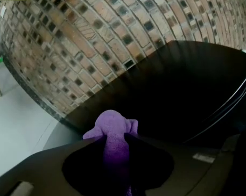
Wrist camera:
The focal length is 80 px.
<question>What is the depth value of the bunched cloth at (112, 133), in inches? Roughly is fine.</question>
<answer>About 4 in from the camera.</answer>
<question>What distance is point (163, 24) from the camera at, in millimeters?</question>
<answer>It's roughly 278 mm from the lens.</answer>
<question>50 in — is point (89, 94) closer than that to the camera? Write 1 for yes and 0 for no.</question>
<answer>1</answer>
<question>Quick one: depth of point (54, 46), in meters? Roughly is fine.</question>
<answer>Roughly 0.30 m from the viewpoint.</answer>
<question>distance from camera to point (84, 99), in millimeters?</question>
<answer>Point (84, 99) sits about 520 mm away.</answer>
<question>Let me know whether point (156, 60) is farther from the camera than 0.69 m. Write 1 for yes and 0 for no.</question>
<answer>0</answer>
